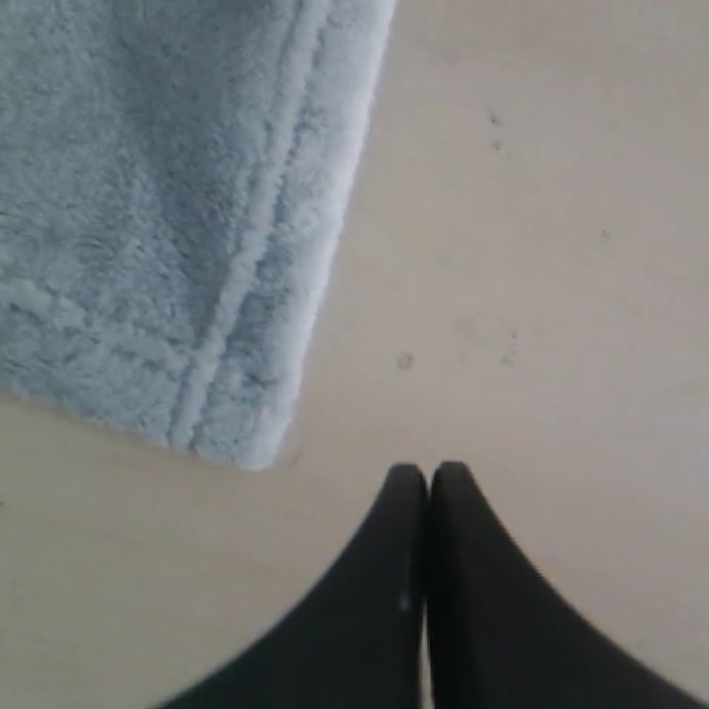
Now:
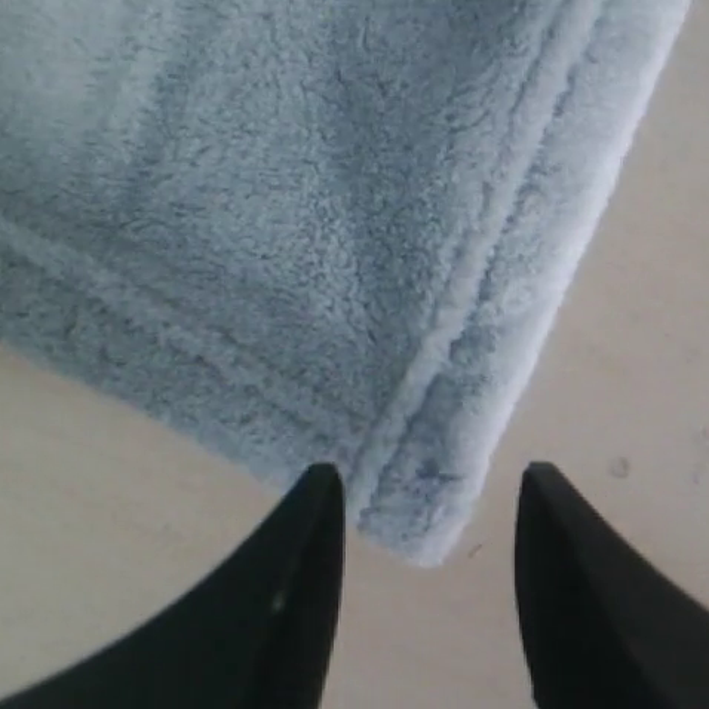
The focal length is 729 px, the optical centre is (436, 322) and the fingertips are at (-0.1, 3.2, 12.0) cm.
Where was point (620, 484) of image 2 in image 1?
[407, 374]
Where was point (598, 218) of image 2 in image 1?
[359, 153]
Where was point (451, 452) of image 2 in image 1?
[269, 359]
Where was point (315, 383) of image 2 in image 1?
[134, 318]
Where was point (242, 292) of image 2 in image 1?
[50, 242]
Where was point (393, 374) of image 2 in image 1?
[208, 299]
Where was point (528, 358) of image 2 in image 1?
[322, 269]
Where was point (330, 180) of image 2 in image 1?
[125, 131]
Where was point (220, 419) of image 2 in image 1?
[43, 360]
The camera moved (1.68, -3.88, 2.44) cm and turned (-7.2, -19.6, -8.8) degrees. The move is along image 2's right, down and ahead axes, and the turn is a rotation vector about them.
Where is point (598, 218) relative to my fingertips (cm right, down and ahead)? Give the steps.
In image 1: (359, 153)
Lens distortion: small
Without the rotation = (359, 153) rotated by (7.2, 19.6, 8.8) degrees = (650, 55)
Disparity in y = 55 − 218 = -163 px
Pixels from centre = 55 − 322 = -267 px
Depth = (focal length × move down − pixels from centre × move ahead) / disparity = (729 × (-3.88) − (-267) × 2.44) / (-163) = (-2828.52 − (-651.48)) / (-163) = -2177.04 / (-163) = 13.4 cm
Right of the camera = (x − centre x) × depth / focal length = (598 − 436) × 13.4 / 729 = 3.0 cm
Down from the camera = (y − centre y) × depth / focal length = (218 − 322) × 13.4 / 729 = -1.9 cm
From the fingertips = (right, down, depth) − fingertips = (3.0, -1.9, 13.4) − (-0.1, 3.2, 12.0) = (3.1, -5.1, 1.4) cm
Between the fingers? no
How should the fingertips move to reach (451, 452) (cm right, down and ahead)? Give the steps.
In image 1: (269, 359)
Lens distortion: small
Without the rotation = (269, 359) rotated by (7.2, 19.6, 8.8) degrees = (524, 260)
Disparity in y = 260 − 452 = -192 px
Pixels from centre = 260 − 322 = -62 px
Depth = (focal length × move down − pixels from centre × move ahead) / disparity = (729 × (-3.88) − (-62) × 2.44) / (-192) = (-2828.52 − (-151.28)) / (-192) = -2677.24 / (-192) = 13.9 cm
Right of the camera = (x − centre x) × depth / focal length = (451 − 436) × 13.9 / 729 = 0.3 cm
Down from the camera = (y − centre y) × depth / focal length = (452 − 322) × 13.9 / 729 = 2.5 cm
From the fingertips = (right, down, depth) − fingertips = (0.3, 2.5, 13.9) − (-0.1, 3.2, 12.0) = (0.4, -0.7, 1.9) cm
Between the fingers? no
